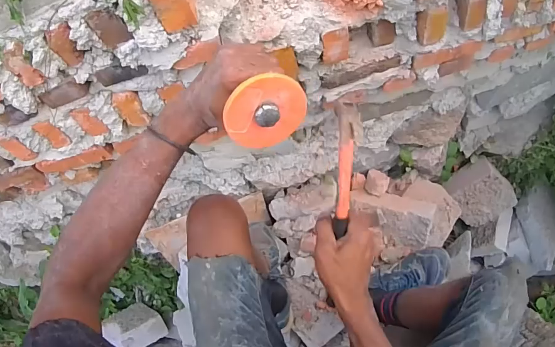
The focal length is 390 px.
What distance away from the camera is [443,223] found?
108.0 centimetres

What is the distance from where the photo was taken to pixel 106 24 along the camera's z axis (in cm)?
42.1

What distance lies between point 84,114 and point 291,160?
1.569 feet

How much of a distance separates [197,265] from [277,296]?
382mm

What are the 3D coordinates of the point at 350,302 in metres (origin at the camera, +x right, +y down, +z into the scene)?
(0.085, 0.153, 0.433)

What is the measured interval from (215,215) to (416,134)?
24.25 inches

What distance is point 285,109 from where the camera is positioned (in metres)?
0.347

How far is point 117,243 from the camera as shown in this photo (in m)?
0.366

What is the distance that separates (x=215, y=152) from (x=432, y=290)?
1.661 feet

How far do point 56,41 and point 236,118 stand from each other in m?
0.291

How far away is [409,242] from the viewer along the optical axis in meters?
0.946

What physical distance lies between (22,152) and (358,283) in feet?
2.005

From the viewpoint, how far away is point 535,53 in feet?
2.473

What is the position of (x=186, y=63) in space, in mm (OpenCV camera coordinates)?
(-126, -149, 504)

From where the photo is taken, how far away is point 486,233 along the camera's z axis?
1259 mm

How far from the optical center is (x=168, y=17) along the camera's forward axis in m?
0.431

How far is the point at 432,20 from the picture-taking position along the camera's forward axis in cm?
53.9

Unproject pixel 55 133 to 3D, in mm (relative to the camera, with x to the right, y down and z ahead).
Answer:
(-387, -58, 590)
